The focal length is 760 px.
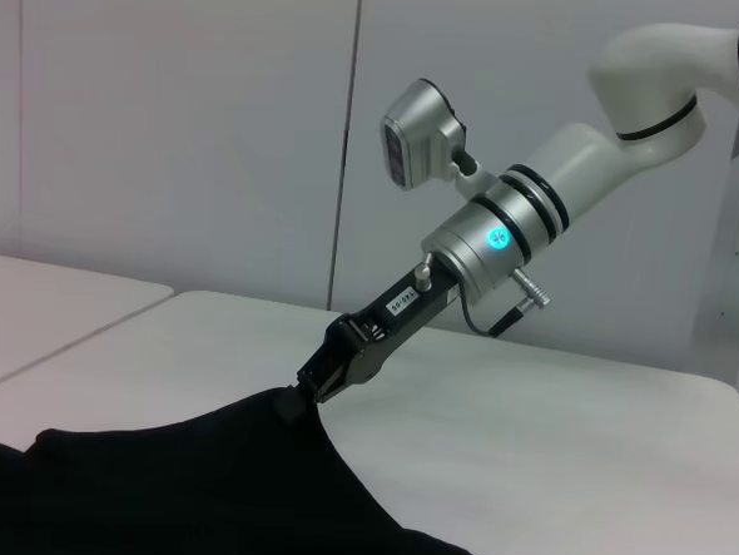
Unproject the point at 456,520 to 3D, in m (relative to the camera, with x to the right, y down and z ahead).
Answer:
(0.050, 0.139, 0.440)

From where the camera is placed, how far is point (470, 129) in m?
0.762

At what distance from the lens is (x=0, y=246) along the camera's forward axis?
88.2 centimetres

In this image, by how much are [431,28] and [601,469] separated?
447 mm

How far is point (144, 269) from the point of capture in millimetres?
858

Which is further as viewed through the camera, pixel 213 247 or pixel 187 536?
pixel 213 247

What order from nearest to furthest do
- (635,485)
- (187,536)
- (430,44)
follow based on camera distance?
(187,536) → (635,485) → (430,44)

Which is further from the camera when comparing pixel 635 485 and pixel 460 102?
pixel 460 102

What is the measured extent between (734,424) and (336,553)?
0.402 meters

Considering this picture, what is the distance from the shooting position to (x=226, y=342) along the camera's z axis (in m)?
0.681

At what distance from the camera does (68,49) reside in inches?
32.28

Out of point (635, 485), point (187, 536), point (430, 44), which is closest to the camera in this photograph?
point (187, 536)

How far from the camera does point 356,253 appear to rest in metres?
0.812

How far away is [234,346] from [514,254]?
0.302m

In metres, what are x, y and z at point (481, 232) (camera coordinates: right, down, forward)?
(0.069, -0.028, 0.467)

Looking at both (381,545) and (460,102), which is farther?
(460,102)

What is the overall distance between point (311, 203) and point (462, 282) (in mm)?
373

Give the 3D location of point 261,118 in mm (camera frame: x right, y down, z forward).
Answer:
(-113, -167, 799)

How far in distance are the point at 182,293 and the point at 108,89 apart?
0.234 metres

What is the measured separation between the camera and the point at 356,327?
0.460m

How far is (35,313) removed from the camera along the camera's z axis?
0.696 m

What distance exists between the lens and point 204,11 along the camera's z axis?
30.96 inches

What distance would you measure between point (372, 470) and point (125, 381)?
0.213 m
